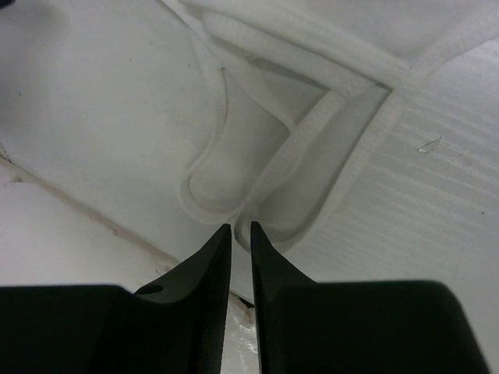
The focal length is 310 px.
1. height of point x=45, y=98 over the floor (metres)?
0.000 m.
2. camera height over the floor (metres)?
0.132 m.
